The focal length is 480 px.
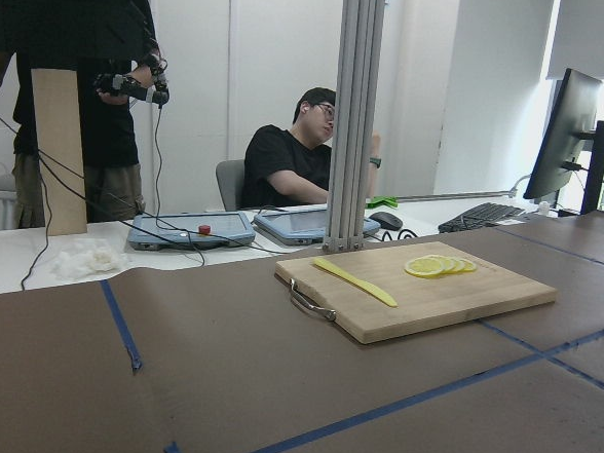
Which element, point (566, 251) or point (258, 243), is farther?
point (258, 243)

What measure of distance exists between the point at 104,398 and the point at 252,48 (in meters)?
2.50

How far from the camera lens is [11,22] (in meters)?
1.02

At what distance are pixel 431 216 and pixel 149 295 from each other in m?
1.11

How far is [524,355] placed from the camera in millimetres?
527

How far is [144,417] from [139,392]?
36 millimetres

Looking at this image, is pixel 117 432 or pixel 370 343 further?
pixel 370 343

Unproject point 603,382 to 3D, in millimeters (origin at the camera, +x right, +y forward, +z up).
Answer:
(304, 484, -158)

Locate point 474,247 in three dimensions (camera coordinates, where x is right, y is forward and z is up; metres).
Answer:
(0.324, 0.907, -0.039)

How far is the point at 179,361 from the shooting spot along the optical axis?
481 millimetres

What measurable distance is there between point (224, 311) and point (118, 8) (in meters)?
0.88

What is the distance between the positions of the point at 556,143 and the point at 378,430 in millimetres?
1054

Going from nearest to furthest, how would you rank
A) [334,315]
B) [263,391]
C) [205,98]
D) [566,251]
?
1. [263,391]
2. [334,315]
3. [566,251]
4. [205,98]

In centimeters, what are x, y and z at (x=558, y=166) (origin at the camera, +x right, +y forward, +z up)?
(68.4, 128.9, 15.9)

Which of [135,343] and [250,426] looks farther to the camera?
[135,343]

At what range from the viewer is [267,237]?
1.23 metres

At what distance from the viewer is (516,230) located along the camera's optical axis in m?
1.04

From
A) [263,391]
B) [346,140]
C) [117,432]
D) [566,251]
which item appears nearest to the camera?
[117,432]

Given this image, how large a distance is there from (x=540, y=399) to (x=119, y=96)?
134.5cm

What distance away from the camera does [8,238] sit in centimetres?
113.4

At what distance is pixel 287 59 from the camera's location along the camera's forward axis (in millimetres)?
2771

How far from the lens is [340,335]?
0.55m

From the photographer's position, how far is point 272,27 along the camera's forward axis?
267.9cm
